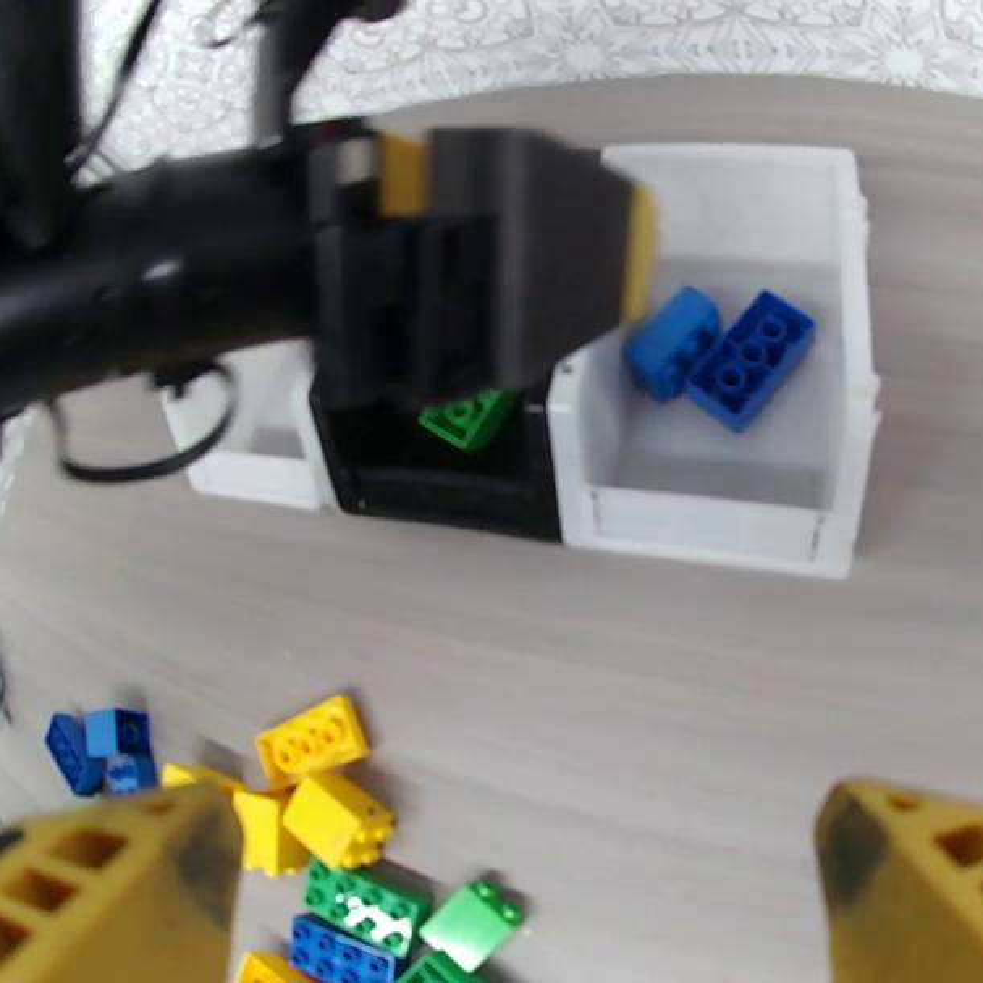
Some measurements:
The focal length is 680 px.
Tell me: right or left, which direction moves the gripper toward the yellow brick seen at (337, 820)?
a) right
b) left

b

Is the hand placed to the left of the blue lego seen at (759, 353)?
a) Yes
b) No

a

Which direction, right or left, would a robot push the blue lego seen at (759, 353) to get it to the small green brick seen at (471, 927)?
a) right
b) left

b

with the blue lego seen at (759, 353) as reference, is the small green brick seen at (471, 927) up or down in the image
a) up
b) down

b

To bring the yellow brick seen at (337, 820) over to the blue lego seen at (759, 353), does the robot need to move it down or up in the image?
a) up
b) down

a

